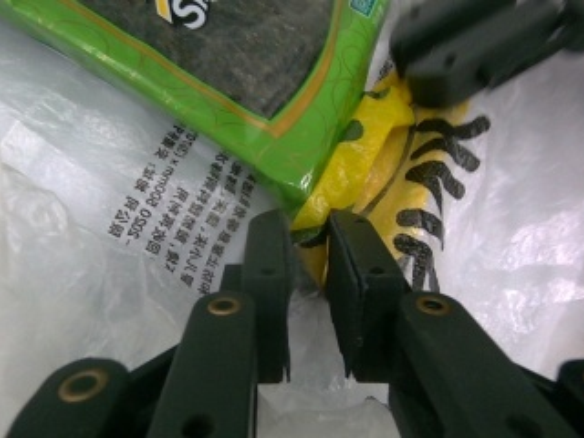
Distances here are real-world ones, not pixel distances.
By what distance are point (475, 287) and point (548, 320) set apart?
0.118 ft

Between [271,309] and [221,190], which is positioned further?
[221,190]

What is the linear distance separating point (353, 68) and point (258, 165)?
4.5cm

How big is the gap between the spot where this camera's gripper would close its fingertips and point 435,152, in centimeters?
5.4

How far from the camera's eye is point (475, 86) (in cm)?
12.8

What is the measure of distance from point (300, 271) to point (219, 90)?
52 mm

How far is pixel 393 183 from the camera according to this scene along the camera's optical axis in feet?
0.42

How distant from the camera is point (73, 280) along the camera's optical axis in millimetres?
94

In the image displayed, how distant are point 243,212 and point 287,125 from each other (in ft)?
0.09

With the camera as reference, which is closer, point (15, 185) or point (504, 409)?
point (504, 409)

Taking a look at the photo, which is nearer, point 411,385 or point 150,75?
point 411,385

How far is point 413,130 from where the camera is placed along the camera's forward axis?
0.14m

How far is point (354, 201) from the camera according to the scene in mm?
107

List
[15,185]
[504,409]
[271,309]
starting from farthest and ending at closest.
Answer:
[15,185], [271,309], [504,409]

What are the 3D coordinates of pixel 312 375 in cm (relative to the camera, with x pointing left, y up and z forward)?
(-0.5, -4.0, 10.1)

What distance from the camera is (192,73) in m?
0.10

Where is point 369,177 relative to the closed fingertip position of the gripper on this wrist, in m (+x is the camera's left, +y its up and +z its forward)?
(-0.021, 0.020, 0.010)

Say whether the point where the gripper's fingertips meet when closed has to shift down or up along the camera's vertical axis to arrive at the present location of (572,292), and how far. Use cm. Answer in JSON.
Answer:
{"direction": "down", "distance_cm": 2.3}

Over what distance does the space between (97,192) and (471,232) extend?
0.426 feet

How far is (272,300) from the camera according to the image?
0.236ft

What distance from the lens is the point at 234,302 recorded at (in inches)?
2.73

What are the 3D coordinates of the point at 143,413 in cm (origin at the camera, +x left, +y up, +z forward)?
(2.3, -3.0, 5.9)

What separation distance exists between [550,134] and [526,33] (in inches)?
3.38

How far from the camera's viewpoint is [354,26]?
12.4 cm

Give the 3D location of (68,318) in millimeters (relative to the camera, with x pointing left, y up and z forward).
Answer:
(54, -24, 92)

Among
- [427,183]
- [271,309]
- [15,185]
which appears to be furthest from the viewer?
[427,183]

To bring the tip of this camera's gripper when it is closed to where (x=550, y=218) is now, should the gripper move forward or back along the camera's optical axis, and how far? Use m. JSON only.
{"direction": "forward", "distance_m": 0.059}
